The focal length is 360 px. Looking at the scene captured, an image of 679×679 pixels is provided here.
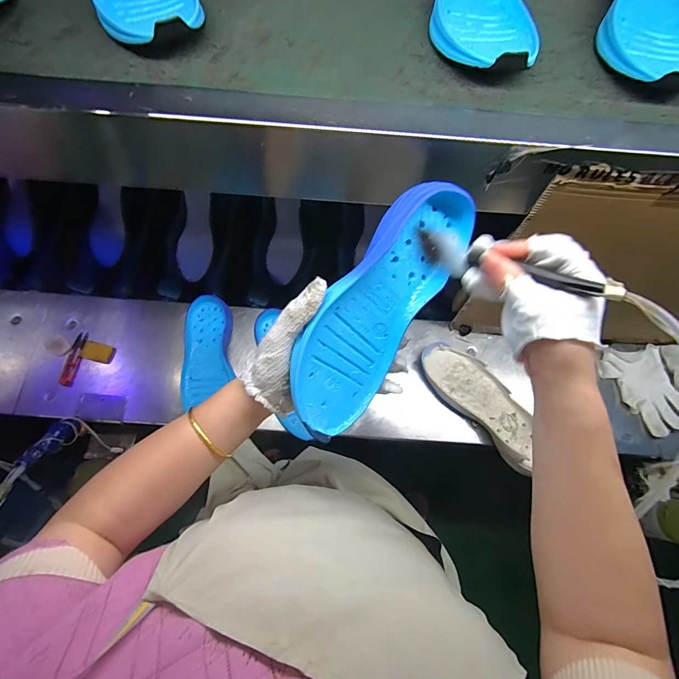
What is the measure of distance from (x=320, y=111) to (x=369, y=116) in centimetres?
4.7

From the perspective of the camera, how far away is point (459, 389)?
0.668 metres

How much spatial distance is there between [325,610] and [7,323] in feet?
2.687

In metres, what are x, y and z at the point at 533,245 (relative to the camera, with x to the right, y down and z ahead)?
(0.150, -0.072, 0.279)

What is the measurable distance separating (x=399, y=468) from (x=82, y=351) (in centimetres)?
116.3

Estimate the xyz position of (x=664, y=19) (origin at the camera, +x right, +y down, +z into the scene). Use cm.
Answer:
(34.2, -33.6, 38.0)

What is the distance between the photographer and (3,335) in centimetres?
69.1

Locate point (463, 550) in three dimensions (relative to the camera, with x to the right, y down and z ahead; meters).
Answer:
(0.417, 0.710, 1.213)

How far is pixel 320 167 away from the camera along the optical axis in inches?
29.07

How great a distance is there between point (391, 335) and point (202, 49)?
1.151 ft

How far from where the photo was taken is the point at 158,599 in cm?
21.1

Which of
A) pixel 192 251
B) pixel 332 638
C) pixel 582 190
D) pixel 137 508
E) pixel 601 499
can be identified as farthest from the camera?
pixel 192 251

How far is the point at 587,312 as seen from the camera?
26.5 cm

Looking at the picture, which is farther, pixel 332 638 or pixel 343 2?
pixel 343 2

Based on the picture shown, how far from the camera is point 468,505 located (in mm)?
1231

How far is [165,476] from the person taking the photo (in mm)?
316

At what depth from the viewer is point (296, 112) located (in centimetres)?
33.7

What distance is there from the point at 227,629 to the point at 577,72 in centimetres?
57.3

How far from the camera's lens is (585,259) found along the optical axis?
0.887 ft

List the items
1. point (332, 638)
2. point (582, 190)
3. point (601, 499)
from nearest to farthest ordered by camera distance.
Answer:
point (332, 638)
point (601, 499)
point (582, 190)

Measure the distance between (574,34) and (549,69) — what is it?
7.9cm

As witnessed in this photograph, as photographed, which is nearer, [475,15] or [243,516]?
[243,516]

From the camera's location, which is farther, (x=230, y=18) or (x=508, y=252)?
(x=230, y=18)
